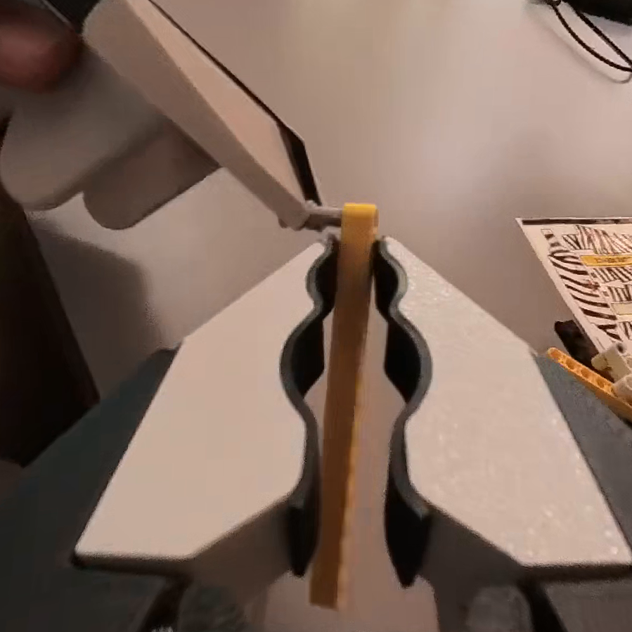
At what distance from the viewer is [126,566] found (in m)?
0.07

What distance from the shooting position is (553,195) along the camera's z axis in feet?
1.20

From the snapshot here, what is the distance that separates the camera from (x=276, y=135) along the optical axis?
138mm

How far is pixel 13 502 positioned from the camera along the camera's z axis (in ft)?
0.24

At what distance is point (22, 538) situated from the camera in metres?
0.07

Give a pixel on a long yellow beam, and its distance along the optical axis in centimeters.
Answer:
(344,407), 14.8 centimeters

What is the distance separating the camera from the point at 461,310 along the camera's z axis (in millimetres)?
103

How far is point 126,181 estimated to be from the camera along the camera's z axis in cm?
17.1

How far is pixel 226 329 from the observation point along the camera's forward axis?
10.1cm
